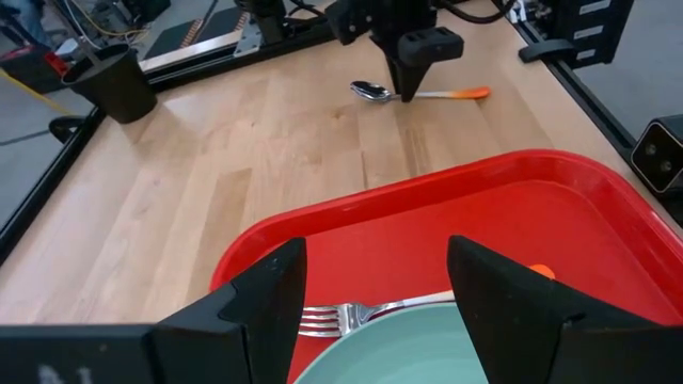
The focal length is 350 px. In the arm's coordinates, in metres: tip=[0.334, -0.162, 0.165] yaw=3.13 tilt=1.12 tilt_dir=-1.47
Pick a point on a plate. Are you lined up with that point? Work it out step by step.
Plate: pixel (406, 347)
Going straight down, the gripper lands: below the image
Error right in the image ≈ -0.003 m
Error up in the image ≈ 0.025 m
Image right, in the arm's axes = (cos(yaw), sin(yaw)) = (cos(3.13), sin(3.13)) = (-1.000, 0.012)
Image up, in the arm's axes = (-sin(yaw), cos(yaw)) = (-0.012, -1.000)
Move = error right · image right + error up · image up = -0.003 · (-1.000, 0.012) + 0.025 · (-0.012, -1.000) = (0.003, -0.025) m
New position = tip + move = (0.334, -0.162) + (0.003, -0.025) = (0.337, -0.187) m
Distance to move = √(0.003² + (-0.025)²) = 0.025 m
Lined up (within 0.02 m)? 0.025 ≥ 0.02, so no
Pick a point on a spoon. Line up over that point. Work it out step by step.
Spoon: pixel (439, 94)
Going straight down, the gripper lands: below the image
Error right in the image ≈ 0.072 m
Error up in the image ≈ 0.322 m
Image right, in the arm's axes = (cos(yaw), sin(yaw)) = (cos(3.13), sin(3.13)) = (-1.000, 0.012)
Image up, in the arm's axes = (-sin(yaw), cos(yaw)) = (-0.012, -1.000)
Move = error right · image right + error up · image up = 0.072 · (-1.000, 0.012) + 0.322 · (-0.012, -1.000) = (-0.076, -0.321) m
New position = tip + move = (0.334, -0.162) + (-0.076, -0.321) = (0.258, -0.483) m
Distance to move = √((-0.076)² + (-0.321)²) = 0.330 m
Already lined up (within 0.02 m)? 0.330 ≥ 0.02, so no
